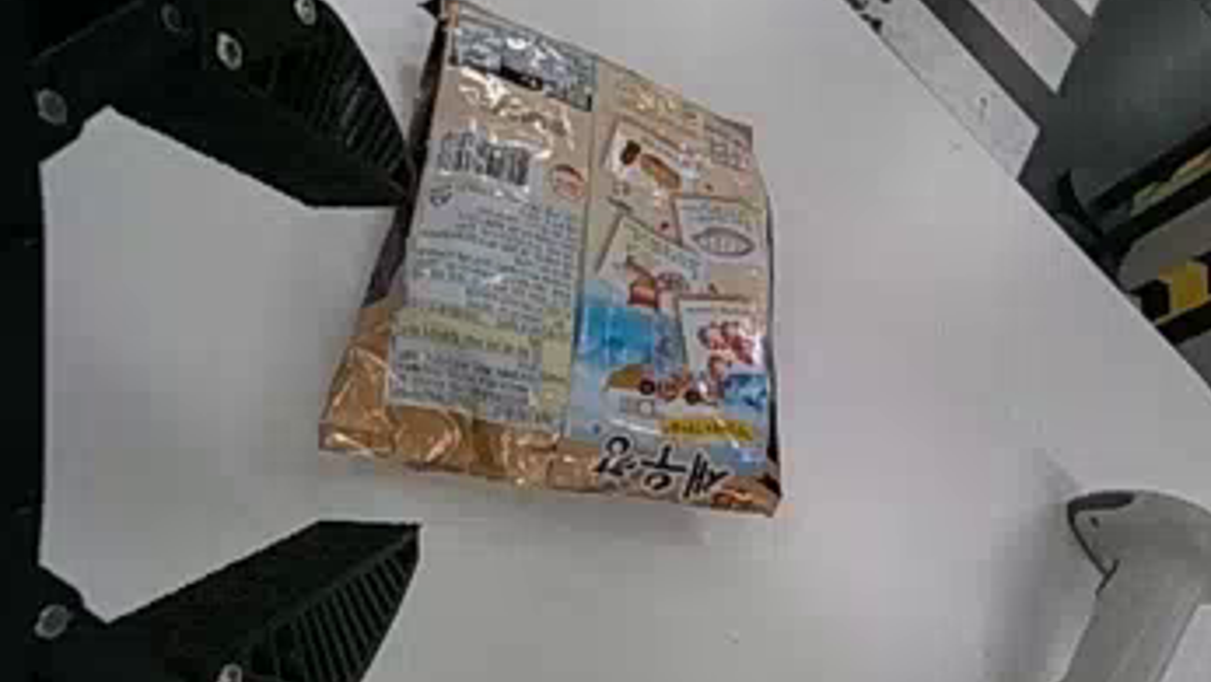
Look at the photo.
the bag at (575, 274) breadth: 14.9 cm
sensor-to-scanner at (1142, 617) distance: 35.4 cm
